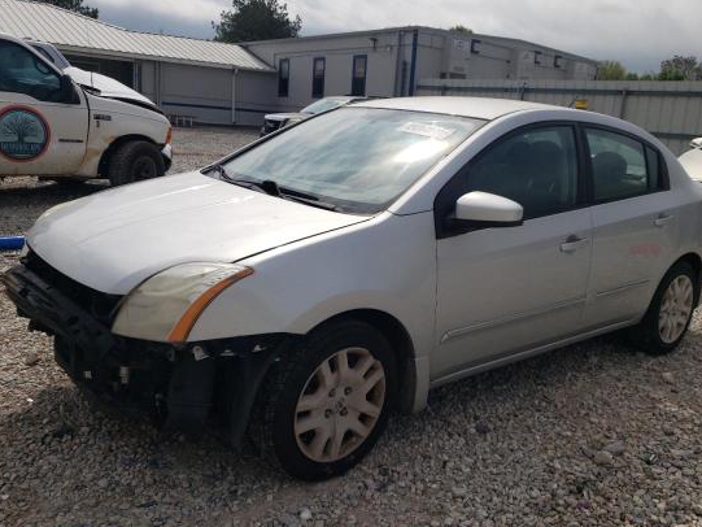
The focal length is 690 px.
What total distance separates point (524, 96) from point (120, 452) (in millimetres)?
17369

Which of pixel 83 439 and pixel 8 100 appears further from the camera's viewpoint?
pixel 8 100

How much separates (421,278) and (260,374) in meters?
0.86

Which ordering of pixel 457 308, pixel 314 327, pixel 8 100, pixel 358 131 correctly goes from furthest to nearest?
pixel 8 100 > pixel 358 131 > pixel 457 308 > pixel 314 327

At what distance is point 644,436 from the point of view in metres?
3.61

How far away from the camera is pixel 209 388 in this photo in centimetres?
264

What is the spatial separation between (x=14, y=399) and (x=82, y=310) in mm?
1029

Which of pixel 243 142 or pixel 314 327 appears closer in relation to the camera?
pixel 314 327

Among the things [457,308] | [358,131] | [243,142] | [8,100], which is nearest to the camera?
[457,308]

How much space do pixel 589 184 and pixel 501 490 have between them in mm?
1885

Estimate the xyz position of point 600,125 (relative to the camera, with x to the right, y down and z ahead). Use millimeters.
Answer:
(1540, -854, 4225)

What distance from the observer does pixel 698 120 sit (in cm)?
1501

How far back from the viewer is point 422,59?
984 inches

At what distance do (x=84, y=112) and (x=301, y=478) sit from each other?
6.55 meters

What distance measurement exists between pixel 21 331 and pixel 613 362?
3.83 metres

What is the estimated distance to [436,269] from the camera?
3.11 m

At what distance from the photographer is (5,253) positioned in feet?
19.6

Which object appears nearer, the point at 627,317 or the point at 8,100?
the point at 627,317

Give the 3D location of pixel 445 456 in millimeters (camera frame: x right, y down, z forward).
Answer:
(450, 914, 3250)

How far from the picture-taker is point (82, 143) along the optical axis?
816 cm

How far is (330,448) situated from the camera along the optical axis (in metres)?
2.93

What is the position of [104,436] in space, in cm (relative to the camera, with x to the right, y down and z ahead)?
(-113, 79, 318)

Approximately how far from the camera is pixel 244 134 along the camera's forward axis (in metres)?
27.1
